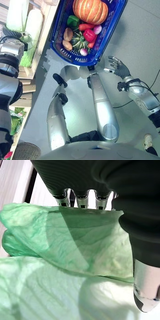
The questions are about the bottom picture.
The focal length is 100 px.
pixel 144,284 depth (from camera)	7.2 centimetres
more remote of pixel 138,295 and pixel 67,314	pixel 67,314
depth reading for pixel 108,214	11.2 centimetres
